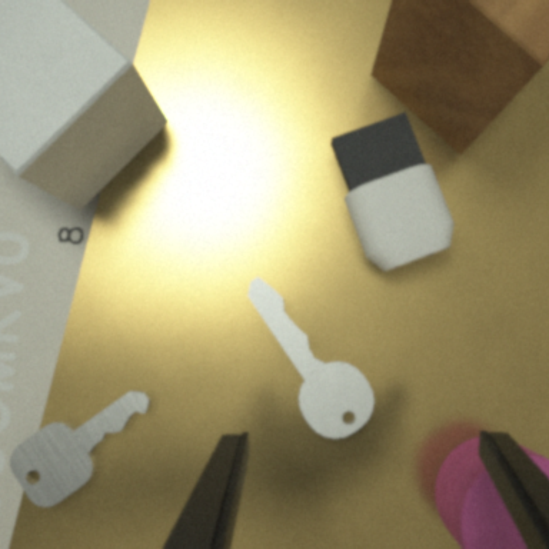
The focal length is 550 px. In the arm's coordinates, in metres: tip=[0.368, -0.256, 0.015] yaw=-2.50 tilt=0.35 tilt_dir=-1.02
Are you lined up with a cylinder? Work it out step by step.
Cylinder: at (481, 502)
Where the gripper would land: (345, 410)
Error right in the image ≈ 0.031 m
Error up in the image ≈ -0.020 m
Image right, in the arm's axes = (cos(yaw), sin(yaw)) = (cos(-2.50), sin(-2.50)) = (-0.801, -0.598)
Image up, in the arm's axes = (-sin(yaw), cos(yaw)) = (0.598, -0.801)
Move = error right · image right + error up · image up = 0.031 · (-0.801, -0.598) + (-0.020) · (0.598, -0.801) = (-0.037, -0.003) m
New position = tip + move = (0.368, -0.256) + (-0.037, -0.003) = (0.331, -0.259) m
Length of the move = √((-0.037)² + (-0.003)²) = 0.037 m
Lined up (within 0.02 m)? 0.037 ≥ 0.02, so no
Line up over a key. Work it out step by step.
Key: at (322, 379)
Where the gripper would land: (345, 410)
Error right in the image ≈ -0.007 m
Error up in the image ≈ 0.009 m
Image right, in the arm's axes = (cos(yaw), sin(yaw)) = (cos(-2.50), sin(-2.50)) = (-0.801, -0.598)
Image up, in the arm's axes = (-sin(yaw), cos(yaw)) = (0.598, -0.801)
Move = error right · image right + error up · image up = -0.007 · (-0.801, -0.598) + 0.009 · (0.598, -0.801) = (0.011, -0.003) m
New position = tip + move = (0.368, -0.256) + (0.011, -0.003) = (0.379, -0.259) m
Length of the move = √(0.011² + (-0.003)²) = 0.011 m
Already lined up (within 0.02 m)? 0.011 < 0.02, so yes
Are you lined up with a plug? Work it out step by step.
Plug: at (392, 193)
Where the gripper would land: (345, 410)
Error right in the image ≈ 0.014 m
Error up in the image ≈ 0.062 m
Image right, in the arm's axes = (cos(yaw), sin(yaw)) = (cos(-2.50), sin(-2.50)) = (-0.801, -0.598)
Image up, in the arm's axes = (-sin(yaw), cos(yaw)) = (0.598, -0.801)
Move = error right · image right + error up · image up = 0.014 · (-0.801, -0.598) + 0.062 · (0.598, -0.801) = (0.026, -0.058) m
New position = tip + move = (0.368, -0.256) + (0.026, -0.058) = (0.394, -0.314) m
Length of the move = √(0.026² + (-0.058)²) = 0.064 m
Lined up (within 0.02 m)? 0.064 ≥ 0.02, so no
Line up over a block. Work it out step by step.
Block: at (469, 56)
Where the gripper would land: (345, 410)
Error right in the image ≈ 0.028 m
Error up in the image ≈ 0.088 m
Image right, in the arm's axes = (cos(yaw), sin(yaw)) = (cos(-2.50), sin(-2.50)) = (-0.801, -0.598)
Image up, in the arm's axes = (-sin(yaw), cos(yaw)) = (0.598, -0.801)
Move = error right · image right + error up · image up = 0.028 · (-0.801, -0.598) + 0.088 · (0.598, -0.801) = (0.030, -0.087) m
New position = tip + move = (0.368, -0.256) + (0.030, -0.087) = (0.398, -0.343) m
Length of the move = √(0.030² + (-0.087)²) = 0.092 m
Already lined up (within 0.02 m)? 0.092 ≥ 0.02, so no
